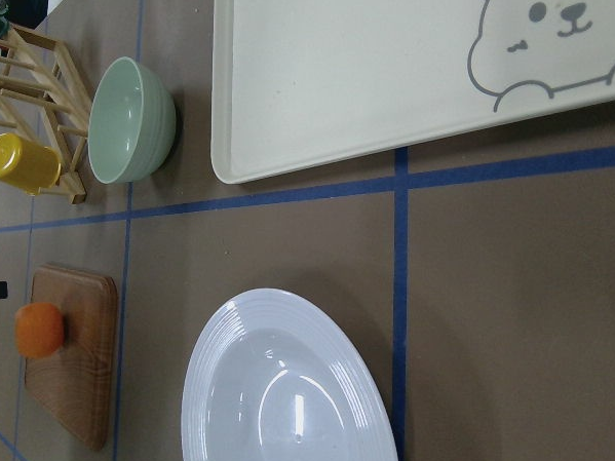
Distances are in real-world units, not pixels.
Can you measure the spot at 239,233 to the spot at 490,345? That's roughly 9.4 inches.
Can you measure the spot at 520,163 to the spot at 110,115? That's roughly 18.2 inches.
Can you measure the spot at 566,341 to the spot at 296,302? That's roughly 6.4 inches.
How far away from the viewer does the spot at 520,163 sit? The spot at 520,163 sits about 10.0 inches away.
I want to know how far the spot at 110,115 is from the camera. Looks like 21.6 inches.
Work out whether the spot at 11,380 or the spot at 296,302 is the more distant one. I'd go with the spot at 11,380.
What is the distance between the camera and the spot at 490,345? The spot at 490,345 sits about 10.2 inches away.
